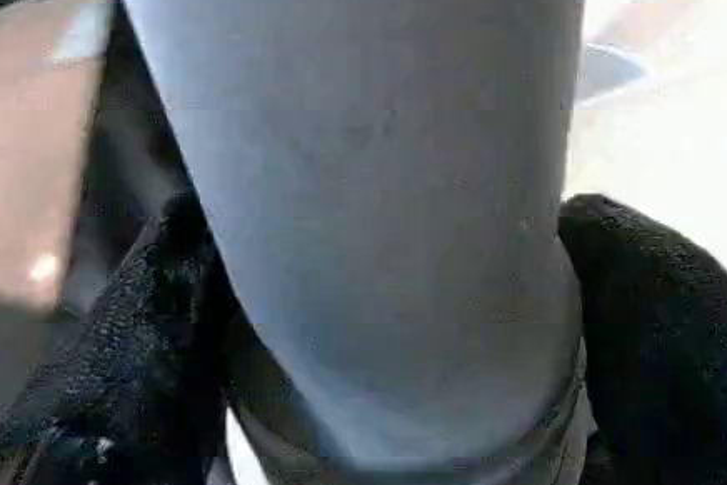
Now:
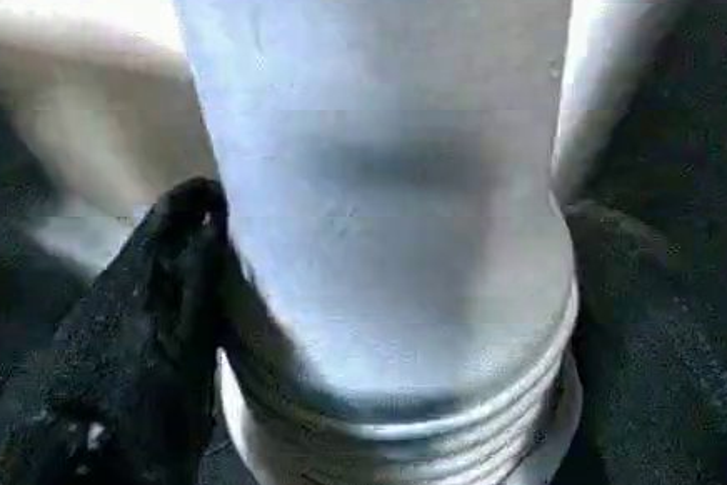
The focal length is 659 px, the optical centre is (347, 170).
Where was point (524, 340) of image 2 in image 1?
moved
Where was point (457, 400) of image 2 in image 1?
moved
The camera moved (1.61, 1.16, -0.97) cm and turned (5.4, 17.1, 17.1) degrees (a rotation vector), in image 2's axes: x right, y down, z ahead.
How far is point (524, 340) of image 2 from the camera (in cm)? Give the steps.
Same point in image 1: it moved, so can't triangulate
Depth by eye ≈ 8.3 cm
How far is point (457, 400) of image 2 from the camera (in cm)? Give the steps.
Same point in image 1: it moved, so can't triangulate
Depth by eye ≈ 8.3 cm
